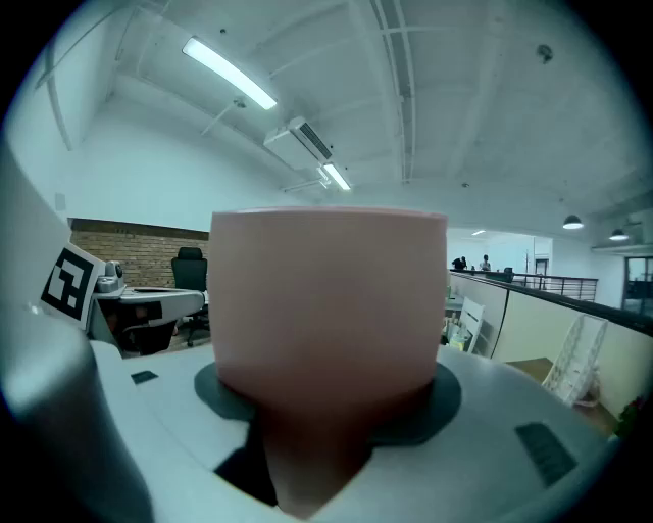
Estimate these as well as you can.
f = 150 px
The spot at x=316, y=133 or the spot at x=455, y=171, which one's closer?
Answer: the spot at x=316, y=133
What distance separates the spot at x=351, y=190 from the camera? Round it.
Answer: around 4.6 m
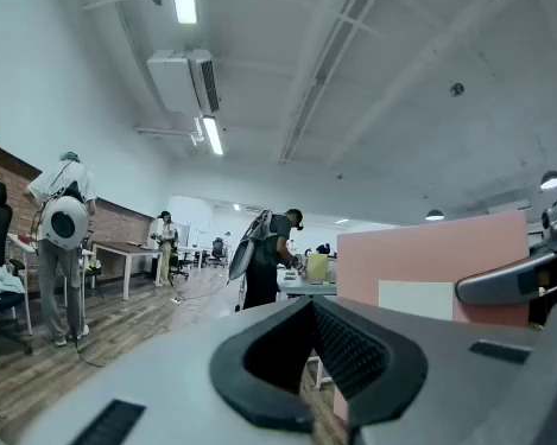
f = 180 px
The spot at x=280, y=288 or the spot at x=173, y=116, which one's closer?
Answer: the spot at x=280, y=288
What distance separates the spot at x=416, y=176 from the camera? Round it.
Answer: around 4.1 m
